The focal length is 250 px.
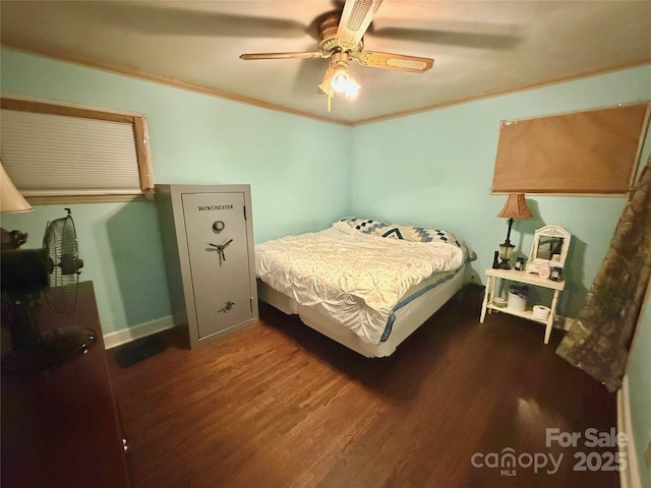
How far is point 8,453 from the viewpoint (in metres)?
0.52

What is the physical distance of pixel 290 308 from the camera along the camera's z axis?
2.35 metres

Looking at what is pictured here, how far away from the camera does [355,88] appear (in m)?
1.54

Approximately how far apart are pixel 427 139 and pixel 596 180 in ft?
5.04

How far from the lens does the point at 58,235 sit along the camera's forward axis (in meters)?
1.09

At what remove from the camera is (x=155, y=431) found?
141 centimetres

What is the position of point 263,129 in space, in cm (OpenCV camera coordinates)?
(-69, -128, 281)

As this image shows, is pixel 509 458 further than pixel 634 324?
No

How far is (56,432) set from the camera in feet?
1.91

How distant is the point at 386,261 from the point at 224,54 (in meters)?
1.98

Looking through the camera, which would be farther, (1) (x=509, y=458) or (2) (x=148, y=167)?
(2) (x=148, y=167)

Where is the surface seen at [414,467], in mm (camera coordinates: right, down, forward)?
(435, 1092, 1229)

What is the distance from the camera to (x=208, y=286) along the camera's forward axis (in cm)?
213

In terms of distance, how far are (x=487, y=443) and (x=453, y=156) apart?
259 cm

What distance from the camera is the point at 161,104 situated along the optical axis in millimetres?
2146

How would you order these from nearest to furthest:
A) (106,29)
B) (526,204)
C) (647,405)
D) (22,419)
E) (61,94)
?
(22,419) → (647,405) → (106,29) → (61,94) → (526,204)

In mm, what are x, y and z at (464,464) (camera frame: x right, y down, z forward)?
(686, 1089, 1242)

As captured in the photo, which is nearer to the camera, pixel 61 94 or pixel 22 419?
pixel 22 419

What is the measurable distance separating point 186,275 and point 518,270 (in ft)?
9.47

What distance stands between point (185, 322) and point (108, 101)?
1.83 metres

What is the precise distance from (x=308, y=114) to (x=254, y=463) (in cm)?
332

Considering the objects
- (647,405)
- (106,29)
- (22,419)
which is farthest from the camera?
(106,29)

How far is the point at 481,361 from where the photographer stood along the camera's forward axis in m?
1.95
